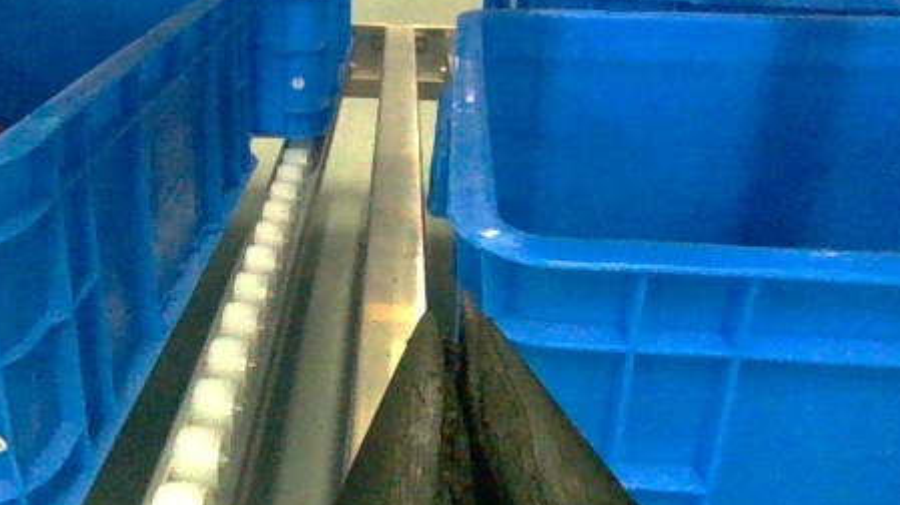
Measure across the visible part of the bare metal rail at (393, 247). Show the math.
Physical size ≈ 3.9 cm
Opposite edges: (367, 245), (423, 250)
Size in pixels = √((423 − 367)² + (250 − 245)²) = 56 px
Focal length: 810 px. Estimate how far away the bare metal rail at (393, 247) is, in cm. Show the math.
Depth = focal length × physical size ÷ size in pixels = 810 × 3.9 ÷ 56 = 56.4 cm
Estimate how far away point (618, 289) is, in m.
0.217
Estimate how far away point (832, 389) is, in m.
0.226
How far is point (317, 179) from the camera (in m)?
0.719
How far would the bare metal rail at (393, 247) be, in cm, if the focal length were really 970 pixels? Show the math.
Depth = focal length × physical size ÷ size in pixels = 970 × 3.9 ÷ 56 = 67.6 cm
